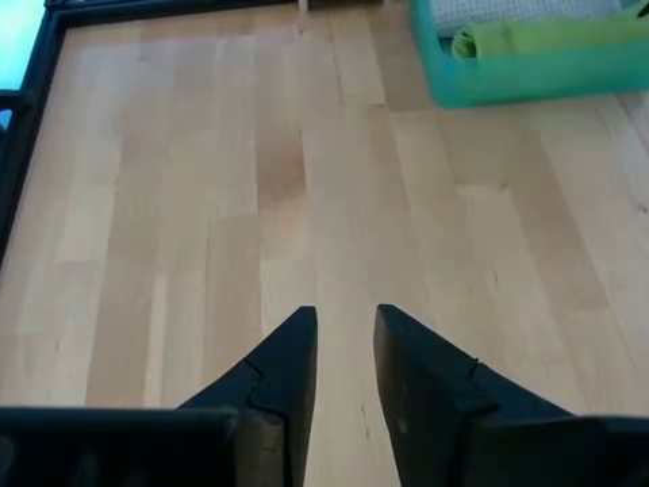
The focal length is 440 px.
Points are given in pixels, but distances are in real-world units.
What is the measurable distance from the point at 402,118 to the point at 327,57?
0.129 meters

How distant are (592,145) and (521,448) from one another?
48.6 cm

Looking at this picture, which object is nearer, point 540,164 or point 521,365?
point 521,365

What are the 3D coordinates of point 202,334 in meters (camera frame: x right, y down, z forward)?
(-0.102, 0.076, 0.360)

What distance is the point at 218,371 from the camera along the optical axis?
1.133 ft

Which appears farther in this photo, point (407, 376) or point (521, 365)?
point (521, 365)

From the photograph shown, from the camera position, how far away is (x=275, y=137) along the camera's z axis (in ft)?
1.519

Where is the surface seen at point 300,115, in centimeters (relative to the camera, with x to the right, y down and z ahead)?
(-2.6, -13.9, 47.7)

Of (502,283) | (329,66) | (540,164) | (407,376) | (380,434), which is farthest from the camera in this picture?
(329,66)

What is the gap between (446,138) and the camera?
0.455 meters

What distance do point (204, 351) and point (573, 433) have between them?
1.128ft

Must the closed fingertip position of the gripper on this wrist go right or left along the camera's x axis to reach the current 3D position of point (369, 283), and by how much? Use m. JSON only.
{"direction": "right", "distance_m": 0.033}

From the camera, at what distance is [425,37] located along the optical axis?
474 millimetres

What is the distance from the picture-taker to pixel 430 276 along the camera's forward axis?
38.0 cm

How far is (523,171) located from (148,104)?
0.411 meters

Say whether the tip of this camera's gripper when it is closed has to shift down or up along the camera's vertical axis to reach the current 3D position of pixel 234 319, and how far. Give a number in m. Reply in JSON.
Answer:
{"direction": "down", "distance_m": 0.044}

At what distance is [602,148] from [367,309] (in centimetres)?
29.4

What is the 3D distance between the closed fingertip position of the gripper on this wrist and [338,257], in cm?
28.2

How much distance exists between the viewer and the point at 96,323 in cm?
36.7

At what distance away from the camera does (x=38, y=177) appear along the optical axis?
1.469 ft

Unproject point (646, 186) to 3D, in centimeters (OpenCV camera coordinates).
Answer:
(30.3, -5.4, 42.2)

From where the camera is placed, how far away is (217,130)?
0.470m

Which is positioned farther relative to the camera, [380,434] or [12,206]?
[12,206]

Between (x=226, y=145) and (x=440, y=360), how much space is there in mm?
423

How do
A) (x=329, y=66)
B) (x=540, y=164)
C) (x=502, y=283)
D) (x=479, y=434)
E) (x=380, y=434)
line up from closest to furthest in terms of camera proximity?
(x=479, y=434) < (x=380, y=434) < (x=502, y=283) < (x=540, y=164) < (x=329, y=66)

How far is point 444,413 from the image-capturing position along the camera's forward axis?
65 mm

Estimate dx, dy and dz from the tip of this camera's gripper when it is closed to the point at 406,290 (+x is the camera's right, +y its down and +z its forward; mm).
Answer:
(63, 19, 266)
